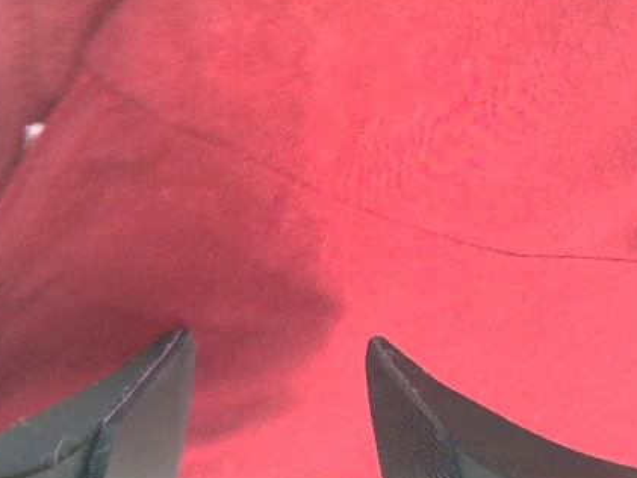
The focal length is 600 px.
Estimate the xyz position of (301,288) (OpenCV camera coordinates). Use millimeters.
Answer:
(-4, 13, 152)

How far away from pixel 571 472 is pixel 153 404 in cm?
6.9

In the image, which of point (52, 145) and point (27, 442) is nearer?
point (27, 442)

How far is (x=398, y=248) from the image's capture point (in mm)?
159

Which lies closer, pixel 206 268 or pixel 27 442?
pixel 27 442

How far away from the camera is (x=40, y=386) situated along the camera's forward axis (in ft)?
0.433

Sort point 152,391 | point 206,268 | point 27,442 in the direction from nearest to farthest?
1. point 27,442
2. point 152,391
3. point 206,268

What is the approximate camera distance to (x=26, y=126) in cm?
11.1

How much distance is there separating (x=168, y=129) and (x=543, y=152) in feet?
0.321

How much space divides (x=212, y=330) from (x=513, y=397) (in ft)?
0.383

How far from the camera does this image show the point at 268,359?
157 mm

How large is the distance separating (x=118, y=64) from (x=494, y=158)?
94 mm

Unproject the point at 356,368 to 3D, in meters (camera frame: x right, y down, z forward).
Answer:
(0.011, 0.038, 0.173)

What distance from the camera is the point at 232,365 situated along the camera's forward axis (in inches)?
6.05

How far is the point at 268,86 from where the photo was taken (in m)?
0.123

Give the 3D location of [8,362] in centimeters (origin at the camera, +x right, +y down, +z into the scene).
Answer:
(-6.9, 2.7, 12.6)

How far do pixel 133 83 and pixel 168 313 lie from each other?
2.16 inches

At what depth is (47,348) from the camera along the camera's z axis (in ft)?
0.422

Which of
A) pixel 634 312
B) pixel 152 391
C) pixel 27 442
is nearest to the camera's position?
pixel 27 442

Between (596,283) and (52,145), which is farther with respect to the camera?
(596,283)

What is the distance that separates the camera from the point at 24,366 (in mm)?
128

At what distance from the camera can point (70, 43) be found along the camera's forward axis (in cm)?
10.9

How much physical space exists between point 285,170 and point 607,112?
8.8 cm
